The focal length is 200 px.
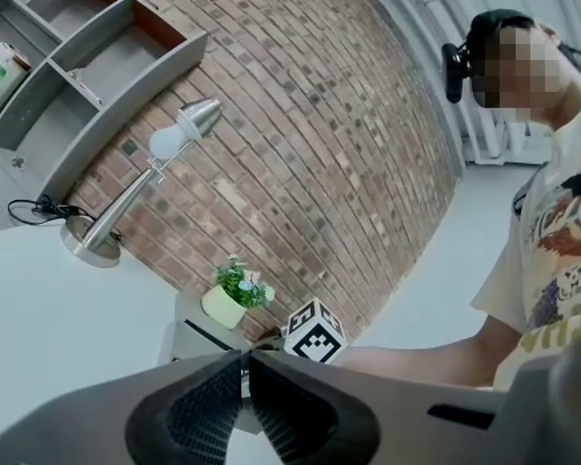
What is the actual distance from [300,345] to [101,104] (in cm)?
73.8

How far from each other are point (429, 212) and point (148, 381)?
1473 mm

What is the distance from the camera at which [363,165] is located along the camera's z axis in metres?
0.851

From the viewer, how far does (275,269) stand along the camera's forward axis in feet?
2.375

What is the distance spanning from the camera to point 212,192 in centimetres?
57.8

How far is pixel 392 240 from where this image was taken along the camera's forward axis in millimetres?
1028

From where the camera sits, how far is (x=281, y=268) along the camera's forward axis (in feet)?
2.418

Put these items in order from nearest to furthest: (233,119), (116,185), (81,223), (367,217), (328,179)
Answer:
(81,223) → (116,185) → (233,119) → (328,179) → (367,217)

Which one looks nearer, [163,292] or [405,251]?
[163,292]

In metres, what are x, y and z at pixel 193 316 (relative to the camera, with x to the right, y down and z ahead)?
(-0.221, 0.196, 0.404)

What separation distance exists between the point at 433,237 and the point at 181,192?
1.457m

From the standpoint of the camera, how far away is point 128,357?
0.201 metres

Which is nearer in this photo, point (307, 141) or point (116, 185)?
point (116, 185)

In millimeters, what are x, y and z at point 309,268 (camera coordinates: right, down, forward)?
(79, 142, 799)

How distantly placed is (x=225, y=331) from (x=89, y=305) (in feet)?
1.161

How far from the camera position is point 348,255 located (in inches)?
35.00

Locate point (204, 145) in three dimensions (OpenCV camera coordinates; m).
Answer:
(-0.246, -0.266, 0.545)

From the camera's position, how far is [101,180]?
41.2 cm

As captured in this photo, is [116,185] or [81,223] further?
[116,185]

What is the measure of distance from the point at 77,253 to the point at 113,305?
135 mm

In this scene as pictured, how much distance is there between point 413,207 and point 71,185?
58.05 inches

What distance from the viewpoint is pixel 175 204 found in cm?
52.8

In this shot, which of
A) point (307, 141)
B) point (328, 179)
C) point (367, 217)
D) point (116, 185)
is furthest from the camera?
point (367, 217)
